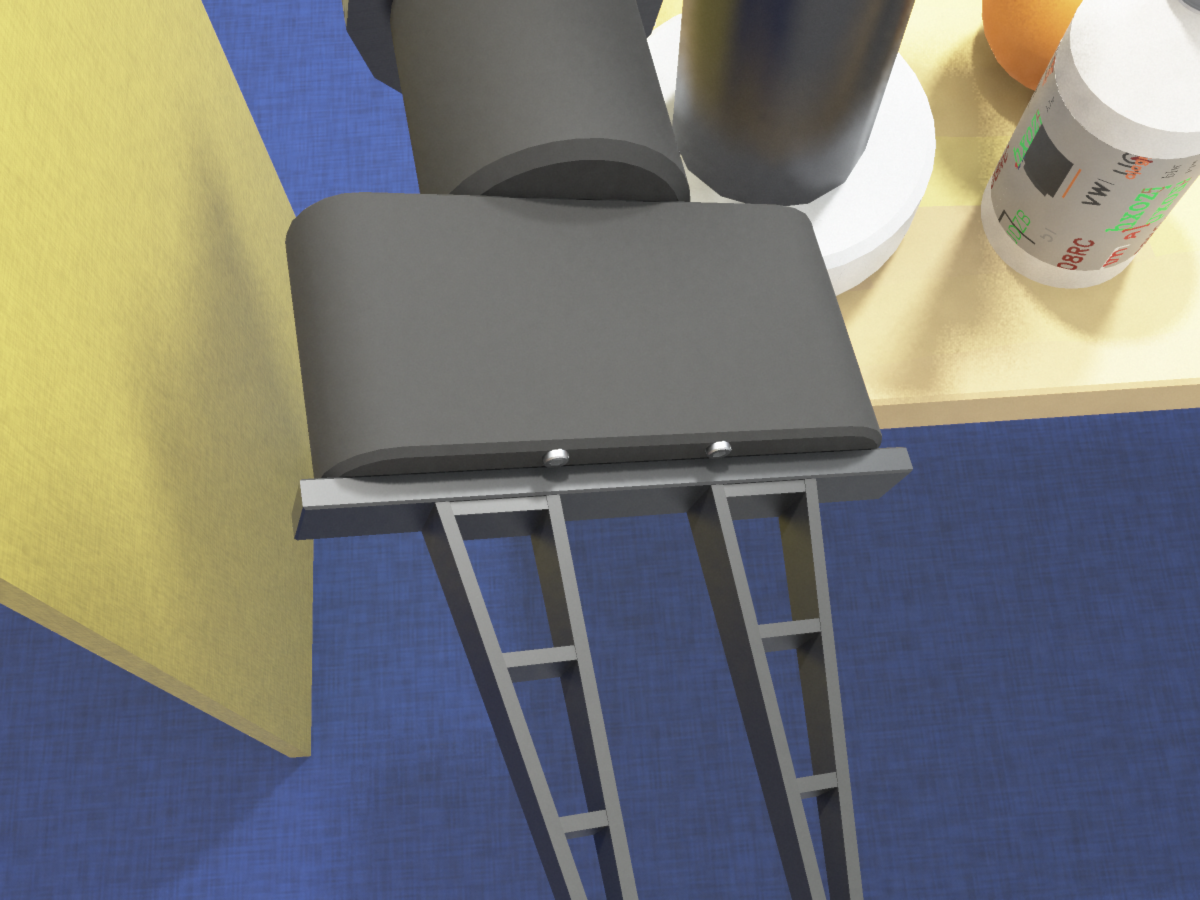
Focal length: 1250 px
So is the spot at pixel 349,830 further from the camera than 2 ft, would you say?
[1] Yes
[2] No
1
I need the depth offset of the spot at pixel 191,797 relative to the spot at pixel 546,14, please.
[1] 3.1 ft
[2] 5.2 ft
1
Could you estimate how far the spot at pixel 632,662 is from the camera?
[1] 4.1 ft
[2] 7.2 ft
1
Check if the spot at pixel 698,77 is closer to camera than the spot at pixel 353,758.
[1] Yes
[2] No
1
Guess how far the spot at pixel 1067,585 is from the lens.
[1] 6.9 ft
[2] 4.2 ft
2
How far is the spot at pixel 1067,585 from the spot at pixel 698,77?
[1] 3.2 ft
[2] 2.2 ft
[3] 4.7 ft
1
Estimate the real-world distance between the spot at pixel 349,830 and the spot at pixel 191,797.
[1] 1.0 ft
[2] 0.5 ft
2
